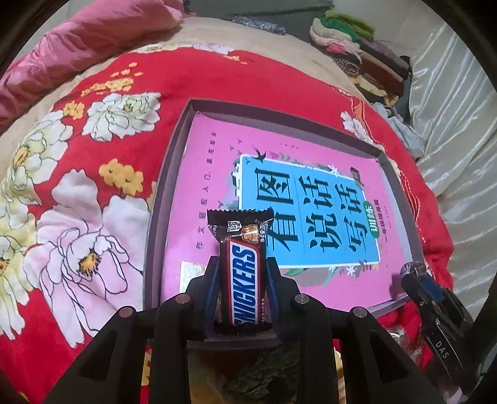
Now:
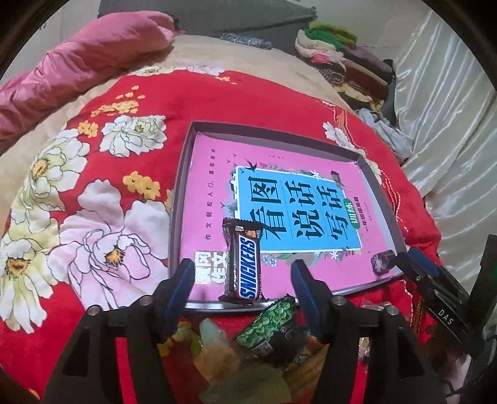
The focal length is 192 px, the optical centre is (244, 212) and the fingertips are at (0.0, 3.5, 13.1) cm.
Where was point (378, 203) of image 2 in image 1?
[398, 208]
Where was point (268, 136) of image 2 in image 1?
[281, 120]
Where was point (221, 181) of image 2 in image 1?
[221, 172]
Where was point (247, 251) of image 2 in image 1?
[243, 268]
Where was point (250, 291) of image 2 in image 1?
[247, 322]
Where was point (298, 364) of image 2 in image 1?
[295, 403]
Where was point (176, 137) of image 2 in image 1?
[171, 118]
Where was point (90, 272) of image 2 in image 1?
[61, 283]
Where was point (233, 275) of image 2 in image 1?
[226, 301]
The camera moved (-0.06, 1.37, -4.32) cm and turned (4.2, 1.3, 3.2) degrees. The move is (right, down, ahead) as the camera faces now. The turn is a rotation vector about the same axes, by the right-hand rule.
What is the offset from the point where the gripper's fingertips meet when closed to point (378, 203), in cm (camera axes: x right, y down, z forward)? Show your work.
In image 1: (398, 208)
Lens distortion: too large to triangulate
Depth: about 26.5 cm
Right of the camera: about 22.3 cm
Down from the camera: about -1.7 cm
Offset = (right, down, depth) - fingertips = (22.3, -1.7, 26.5) - (0.0, 3.5, 13.1) = (22.3, -5.2, 13.4) cm
If I closed now, would that point be between the fingertips? no
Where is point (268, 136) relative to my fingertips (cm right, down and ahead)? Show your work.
In image 1: (281, 120)
Lens distortion: small
Corrected for the turn = (281, 120) rotated by (-4.2, -1.3, -3.2) degrees = (271, 135)
Parallax in x = 271 - 268 = 3 px, too small to triangulate
Depth: about 26.8 cm
Right of the camera: about 3.5 cm
Down from the camera: about -11.4 cm
Offset = (right, down, depth) - fingertips = (3.5, -11.4, 26.8) - (0.0, 3.5, 13.1) = (3.5, -14.9, 13.7) cm
If I closed now, would that point be between the fingertips? no
